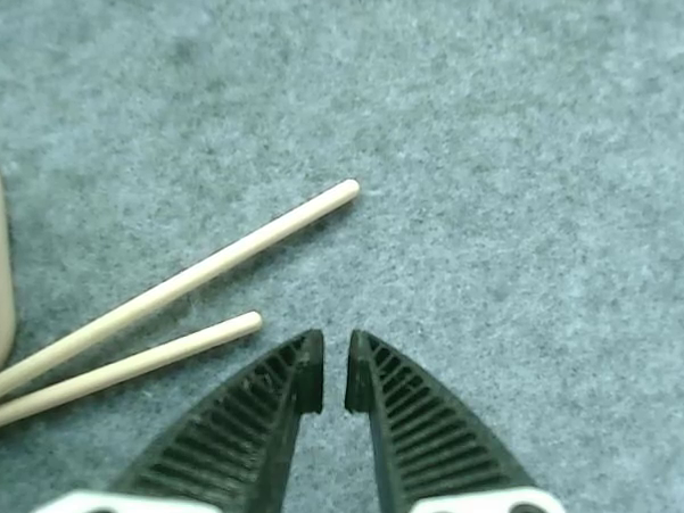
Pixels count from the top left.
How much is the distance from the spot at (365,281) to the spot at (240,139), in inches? Roughly 3.3 inches
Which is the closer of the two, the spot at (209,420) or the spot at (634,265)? The spot at (209,420)
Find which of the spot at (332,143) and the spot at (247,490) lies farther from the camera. The spot at (332,143)
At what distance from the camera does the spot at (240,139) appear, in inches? Roughly 8.9 inches
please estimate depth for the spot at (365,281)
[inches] Roughly 8.7 inches
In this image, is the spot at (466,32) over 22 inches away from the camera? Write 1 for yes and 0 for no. 0
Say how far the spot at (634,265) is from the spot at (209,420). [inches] Roughly 7.8 inches
